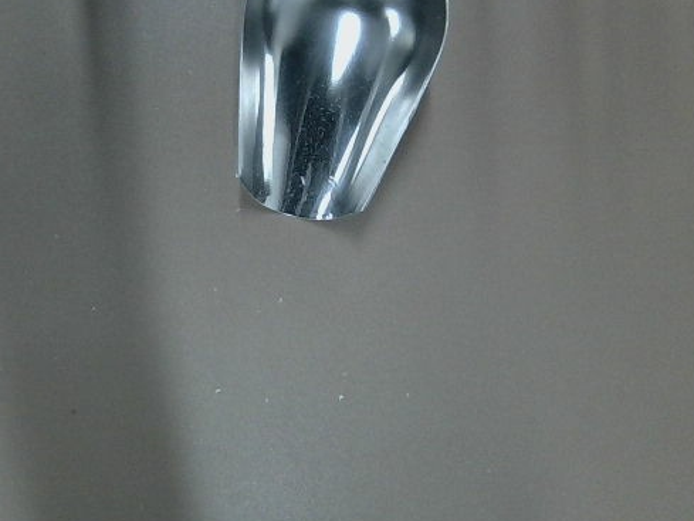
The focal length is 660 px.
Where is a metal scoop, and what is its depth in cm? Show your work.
Pixel: (344, 29)
Edge pixels: (241, 53), (434, 69)
Apparent span = √((434 - 241)² + (69 - 53)²) = 194 px
True span ≈ 9.4 cm
Depth = focal length × true span / apparent span = 660 × 9.4 / 194 = 32.0 cm
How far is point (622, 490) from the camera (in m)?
0.365
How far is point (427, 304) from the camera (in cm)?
35.5
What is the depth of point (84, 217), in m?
0.349
